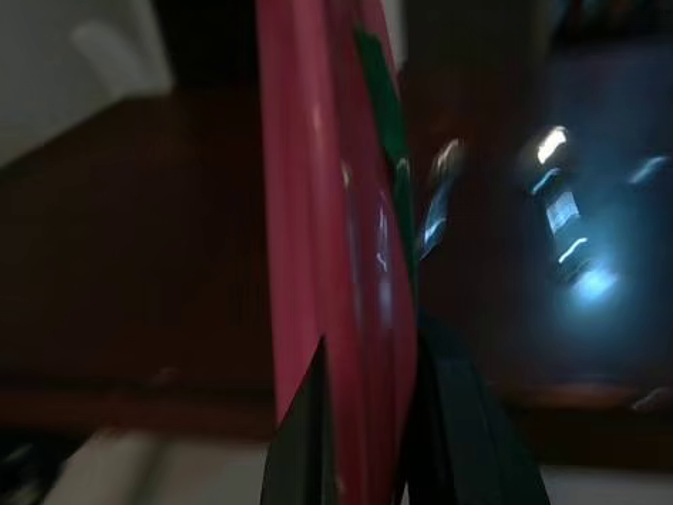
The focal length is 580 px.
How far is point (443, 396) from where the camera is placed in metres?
0.077

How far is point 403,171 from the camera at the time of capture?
0.099 metres

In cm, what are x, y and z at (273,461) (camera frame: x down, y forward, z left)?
(2.6, 7.2, 0.8)

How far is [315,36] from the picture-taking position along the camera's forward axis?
7.4 cm

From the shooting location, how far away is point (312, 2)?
0.245 feet

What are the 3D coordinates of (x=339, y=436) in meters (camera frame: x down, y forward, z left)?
(0.022, 0.069, 0.000)

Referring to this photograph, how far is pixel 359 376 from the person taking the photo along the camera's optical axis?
7.0cm

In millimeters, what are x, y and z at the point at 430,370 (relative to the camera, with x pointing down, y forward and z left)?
(17, 81, -13)

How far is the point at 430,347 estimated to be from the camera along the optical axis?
0.084 metres

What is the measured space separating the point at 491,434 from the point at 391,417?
0.013 m

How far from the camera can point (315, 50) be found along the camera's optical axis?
74 mm

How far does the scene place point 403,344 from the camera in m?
0.080

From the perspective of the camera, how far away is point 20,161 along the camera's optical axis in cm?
80.0
